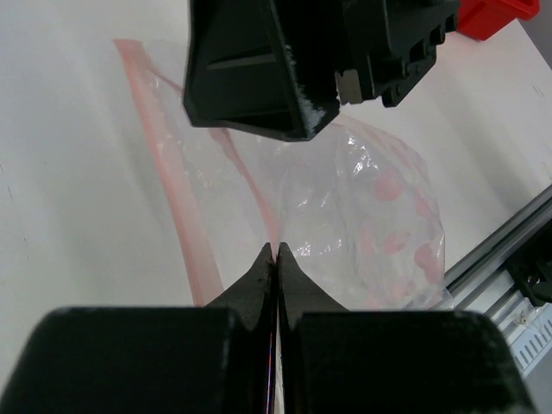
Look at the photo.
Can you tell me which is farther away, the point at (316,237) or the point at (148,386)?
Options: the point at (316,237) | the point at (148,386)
the point at (316,237)
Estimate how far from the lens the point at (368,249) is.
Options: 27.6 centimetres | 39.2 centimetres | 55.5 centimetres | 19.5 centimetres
39.2 centimetres
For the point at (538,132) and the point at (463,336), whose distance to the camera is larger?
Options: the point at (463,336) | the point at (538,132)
the point at (538,132)
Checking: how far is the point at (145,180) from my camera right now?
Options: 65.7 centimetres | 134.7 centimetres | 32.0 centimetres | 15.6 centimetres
32.0 centimetres
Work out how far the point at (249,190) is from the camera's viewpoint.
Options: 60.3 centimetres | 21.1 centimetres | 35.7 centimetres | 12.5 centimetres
35.7 centimetres
